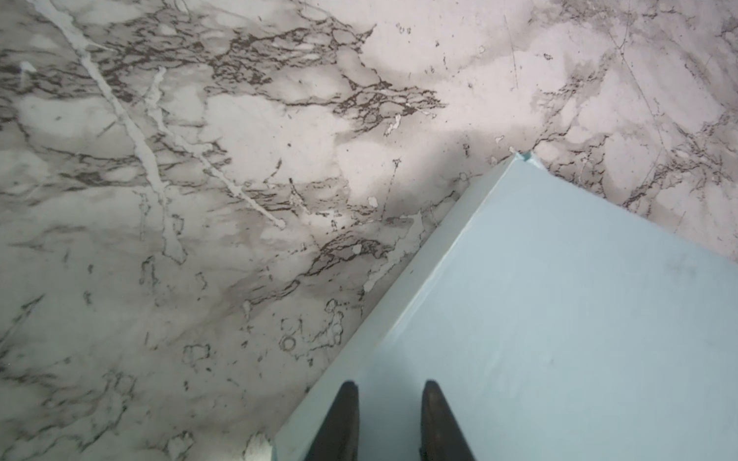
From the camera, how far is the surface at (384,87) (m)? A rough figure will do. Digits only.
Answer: 0.18
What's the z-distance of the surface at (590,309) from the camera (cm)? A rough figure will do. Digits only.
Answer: 12
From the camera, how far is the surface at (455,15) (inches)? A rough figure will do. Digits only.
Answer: 8
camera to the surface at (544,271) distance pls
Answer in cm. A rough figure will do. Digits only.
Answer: 12
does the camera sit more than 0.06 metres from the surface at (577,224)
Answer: yes
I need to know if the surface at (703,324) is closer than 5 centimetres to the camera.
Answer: no
